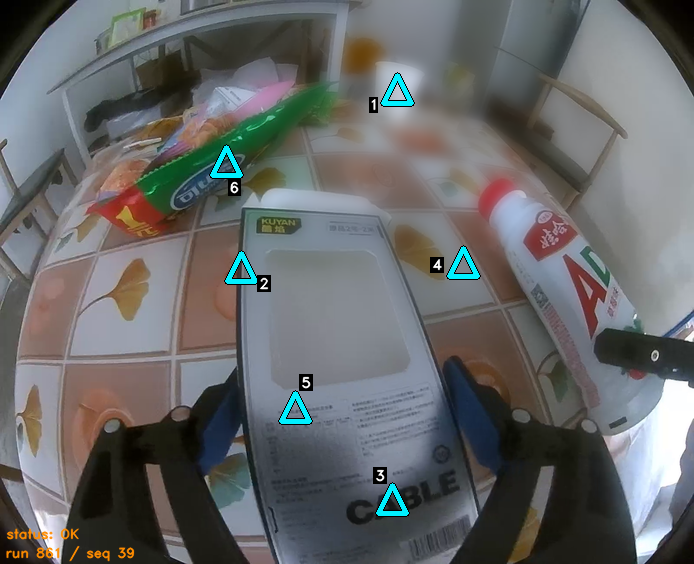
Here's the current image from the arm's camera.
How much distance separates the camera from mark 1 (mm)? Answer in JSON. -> {"result_mm": 294}
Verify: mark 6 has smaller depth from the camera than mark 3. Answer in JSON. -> {"result": false}
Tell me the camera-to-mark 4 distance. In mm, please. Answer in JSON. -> {"result_mm": 178}
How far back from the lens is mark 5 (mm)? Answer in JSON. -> {"result_mm": 85}
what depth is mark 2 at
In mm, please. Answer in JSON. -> {"result_mm": 111}
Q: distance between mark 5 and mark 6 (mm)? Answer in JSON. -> {"result_mm": 139}
